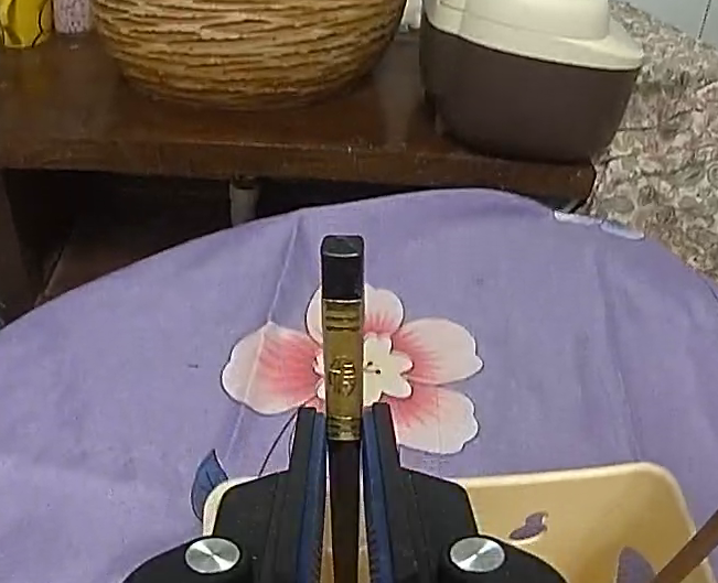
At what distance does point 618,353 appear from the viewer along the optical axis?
45.6 centimetres

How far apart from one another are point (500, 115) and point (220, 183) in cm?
56.5

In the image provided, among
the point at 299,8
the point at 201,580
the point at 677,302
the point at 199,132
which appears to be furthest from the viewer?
the point at 199,132

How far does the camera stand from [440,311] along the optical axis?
1.553 feet

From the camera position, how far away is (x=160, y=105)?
710mm

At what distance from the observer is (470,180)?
0.691 m

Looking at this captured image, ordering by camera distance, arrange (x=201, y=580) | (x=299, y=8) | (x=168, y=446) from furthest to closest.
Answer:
(x=299, y=8) → (x=168, y=446) → (x=201, y=580)

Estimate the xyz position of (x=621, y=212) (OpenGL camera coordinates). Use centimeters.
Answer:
(30.1, 8.8, -73.3)

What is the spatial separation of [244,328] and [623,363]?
26.2 cm

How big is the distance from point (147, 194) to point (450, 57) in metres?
0.582

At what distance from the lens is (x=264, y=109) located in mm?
708

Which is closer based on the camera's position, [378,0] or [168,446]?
[168,446]

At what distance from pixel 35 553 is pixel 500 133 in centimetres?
55.9

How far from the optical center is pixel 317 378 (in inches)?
16.54

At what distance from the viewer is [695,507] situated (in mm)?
360

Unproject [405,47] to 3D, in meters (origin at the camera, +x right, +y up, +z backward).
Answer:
(0.066, 0.340, -0.906)

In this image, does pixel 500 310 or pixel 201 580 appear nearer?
pixel 201 580

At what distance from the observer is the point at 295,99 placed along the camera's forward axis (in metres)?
0.707

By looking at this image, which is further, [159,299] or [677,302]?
[677,302]

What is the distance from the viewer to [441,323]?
0.465 m

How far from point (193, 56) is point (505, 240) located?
0.358 metres

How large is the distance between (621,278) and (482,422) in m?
0.197

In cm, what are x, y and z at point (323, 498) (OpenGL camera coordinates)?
(-0.5, -3.1, -9.9)
